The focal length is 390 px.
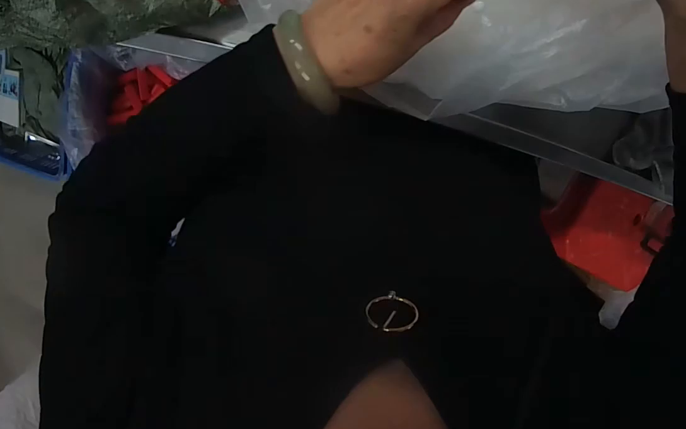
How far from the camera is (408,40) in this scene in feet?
0.65

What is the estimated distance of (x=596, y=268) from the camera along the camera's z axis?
634 mm

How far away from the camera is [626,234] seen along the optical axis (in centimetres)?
60.2

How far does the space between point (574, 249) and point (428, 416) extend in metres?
0.60

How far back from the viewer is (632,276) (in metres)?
0.63

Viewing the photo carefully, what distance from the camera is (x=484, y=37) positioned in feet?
0.88

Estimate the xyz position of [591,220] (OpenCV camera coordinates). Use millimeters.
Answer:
(450, 22, 604)

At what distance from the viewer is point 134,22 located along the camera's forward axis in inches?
10.55

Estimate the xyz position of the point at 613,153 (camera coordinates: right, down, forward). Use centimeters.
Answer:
(32.5, -6.7, 38.0)

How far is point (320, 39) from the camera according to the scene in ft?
0.65

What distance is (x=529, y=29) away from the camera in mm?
251

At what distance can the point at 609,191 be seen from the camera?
1.902 feet

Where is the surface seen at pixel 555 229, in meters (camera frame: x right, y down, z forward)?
(0.381, 0.035, 0.626)

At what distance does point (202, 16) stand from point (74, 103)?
605 mm
